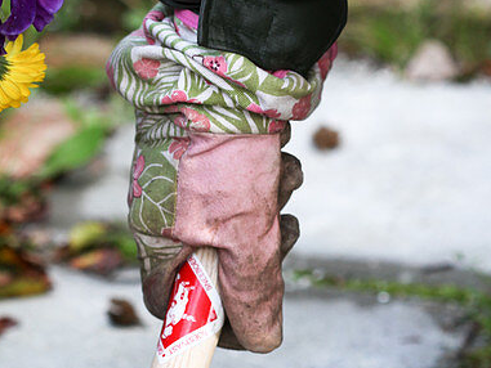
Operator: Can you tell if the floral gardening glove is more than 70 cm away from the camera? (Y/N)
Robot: Y.
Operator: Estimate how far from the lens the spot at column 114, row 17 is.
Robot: The distance from the camera to the spot at column 114, row 17 is 209 cm.
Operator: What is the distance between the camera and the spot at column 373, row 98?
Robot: The depth at the spot at column 373, row 98 is 197 cm.
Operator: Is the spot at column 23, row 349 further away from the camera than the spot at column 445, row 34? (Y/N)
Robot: N.
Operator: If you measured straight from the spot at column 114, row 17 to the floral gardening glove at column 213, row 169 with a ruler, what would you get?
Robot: Going straight from the spot at column 114, row 17 to the floral gardening glove at column 213, row 169 covers 99 cm.
